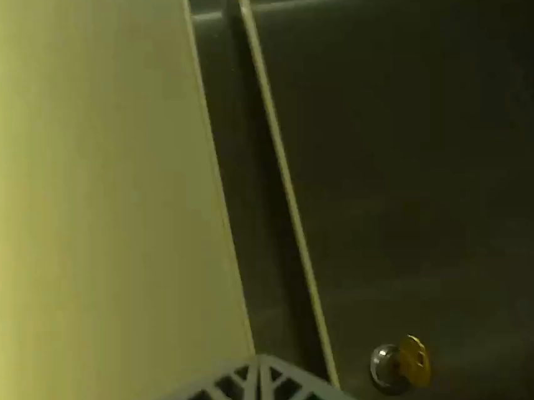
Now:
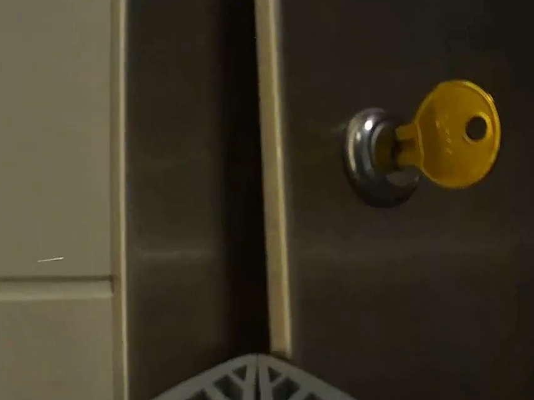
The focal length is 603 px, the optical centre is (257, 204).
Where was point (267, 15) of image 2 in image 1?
[314, 308]
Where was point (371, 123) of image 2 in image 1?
[379, 347]
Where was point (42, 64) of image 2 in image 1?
[218, 363]
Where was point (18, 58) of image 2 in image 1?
[208, 364]
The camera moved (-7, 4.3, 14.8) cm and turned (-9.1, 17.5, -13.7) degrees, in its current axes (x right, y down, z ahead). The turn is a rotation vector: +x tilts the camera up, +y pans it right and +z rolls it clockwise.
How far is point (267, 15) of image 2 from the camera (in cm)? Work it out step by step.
In image 1: (314, 308)
Lens distortion: small
Corrected for the turn = (314, 308) rotated by (9.1, -17.5, 13.7) degrees = (114, 201)
Parallax in y = 201 - 15 = 186 px
Pixels from centre = 201 - 204 = -3 px
Depth = (focal length * move down - pixels from centre * move ahead) / parallax = (603 * 4.3 - (-3) * 14.8) / 186 = (2592.9 - (-44.4)) / 186 = 2637.3 / 186 = 14.2 cm
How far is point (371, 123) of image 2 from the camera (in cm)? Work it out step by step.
In image 1: (379, 347)
Lens distortion: small
Corrected for the turn = (379, 347) rotated by (9.1, -17.5, 13.7) degrees = (169, 250)
Parallax in x = 169 - 371 = -202 px
Pixels from centre = 169 - 257 = -88 px
Depth = (focal length * move right - pixels from centre * move ahead) / parallax = (603 * (-7) - (-88) * 14.8) / (-202) = (-4221 - (-1302.4)) / (-202) = -2918.6 / (-202) = 14.4 cm
